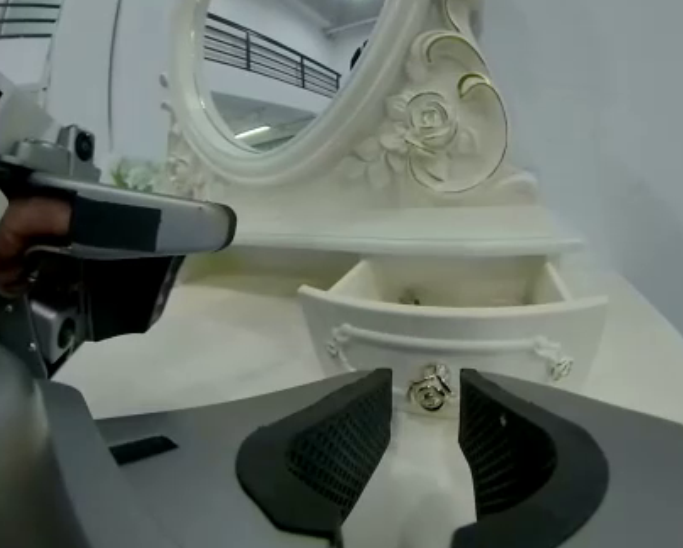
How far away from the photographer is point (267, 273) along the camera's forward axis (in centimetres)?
40.5

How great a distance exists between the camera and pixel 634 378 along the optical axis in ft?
0.324

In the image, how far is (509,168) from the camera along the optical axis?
0.205m

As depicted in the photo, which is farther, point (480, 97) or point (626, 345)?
point (480, 97)

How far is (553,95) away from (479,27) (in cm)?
10.9

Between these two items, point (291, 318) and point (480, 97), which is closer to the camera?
point (480, 97)

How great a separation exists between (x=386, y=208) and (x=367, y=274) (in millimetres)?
137

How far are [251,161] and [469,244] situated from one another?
0.352 meters

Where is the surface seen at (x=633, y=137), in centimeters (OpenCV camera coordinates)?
(29.5, -14.2, 13.0)

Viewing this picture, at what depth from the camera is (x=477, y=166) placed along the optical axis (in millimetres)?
221

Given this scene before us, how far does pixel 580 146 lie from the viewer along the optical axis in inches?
6.62

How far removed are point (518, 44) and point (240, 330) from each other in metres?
0.434

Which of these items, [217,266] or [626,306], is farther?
[217,266]

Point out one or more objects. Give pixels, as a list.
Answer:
- drawer knob [430,389]

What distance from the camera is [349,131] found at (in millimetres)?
277

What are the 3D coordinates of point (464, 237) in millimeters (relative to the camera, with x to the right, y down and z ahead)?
(80, -24, 153)

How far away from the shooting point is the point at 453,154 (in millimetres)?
228

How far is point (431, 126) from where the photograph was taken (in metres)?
0.220
